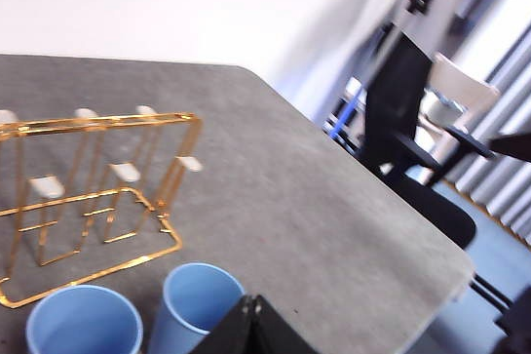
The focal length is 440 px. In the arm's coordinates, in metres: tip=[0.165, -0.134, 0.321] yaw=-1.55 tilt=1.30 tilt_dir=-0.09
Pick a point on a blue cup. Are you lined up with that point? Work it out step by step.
Blue cup: at (83, 330)
Spot straight below the gripper: below the image
Offset right in the image ≈ -0.057 m
Offset up in the image ≈ 0.164 m
Image right, in the arm's axes = (cos(yaw), sin(yaw)) = (cos(-1.55), sin(-1.55)) = (0.021, -1.000)
Image up, in the arm's axes = (-sin(yaw), cos(yaw)) = (1.000, 0.021)
Move = offset right × image right + offset up × image up = -0.057 × (0.021, -1.000) + 0.164 × (1.000, 0.021) = (0.163, 0.060) m
New position = tip + move = (0.165, -0.134) + (0.163, 0.060) = (0.328, -0.074) m
Distance to move = √(0.163² + 0.060²) = 0.174 m
Lined up (within 0.02 m)? 0.174 ≥ 0.02, so no
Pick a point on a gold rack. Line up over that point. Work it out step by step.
Gold rack: at (20, 132)
Spot straight below the gripper: below the image
Offset right in the image ≈ -0.156 m
Offset up in the image ≈ 0.257 m
Image right, in the arm's axes = (cos(yaw), sin(yaw)) = (cos(-1.55), sin(-1.55)) = (0.021, -1.000)
Image up, in the arm's axes = (-sin(yaw), cos(yaw)) = (1.000, 0.021)
Move = offset right × image right + offset up × image up = -0.156 × (0.021, -1.000) + 0.257 × (1.000, 0.021) = (0.254, 0.161) m
New position = tip + move = (0.165, -0.134) + (0.254, 0.161) = (0.419, 0.027) m
Distance to move = √(0.254² + 0.161²) = 0.301 m
Lined up before the move (within 0.02 m)? 0.301 ≥ 0.02, so no
